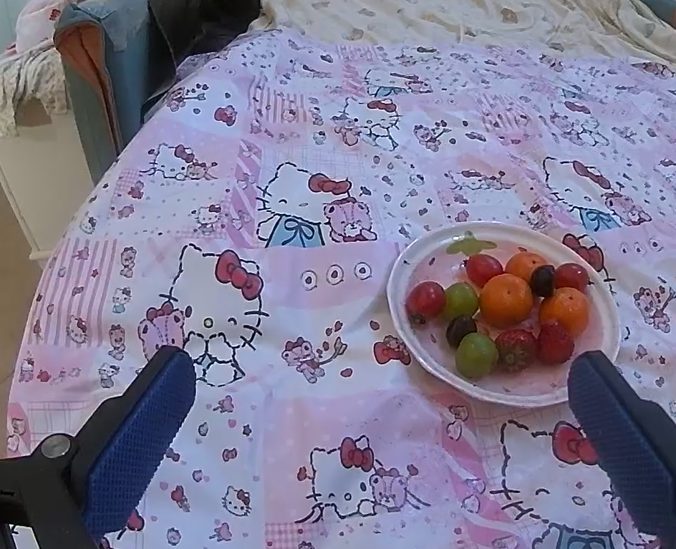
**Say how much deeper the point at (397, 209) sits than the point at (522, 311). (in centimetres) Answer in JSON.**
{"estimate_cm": 10.8}

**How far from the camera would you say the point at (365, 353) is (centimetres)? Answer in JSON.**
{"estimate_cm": 31.9}

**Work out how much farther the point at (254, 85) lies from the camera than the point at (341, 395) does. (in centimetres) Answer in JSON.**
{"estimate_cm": 26.6}

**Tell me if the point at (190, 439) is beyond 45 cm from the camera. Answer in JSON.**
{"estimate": false}

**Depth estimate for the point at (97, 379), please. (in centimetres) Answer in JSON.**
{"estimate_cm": 27.9}

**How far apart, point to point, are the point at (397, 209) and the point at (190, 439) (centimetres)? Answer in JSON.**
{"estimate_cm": 29.1}

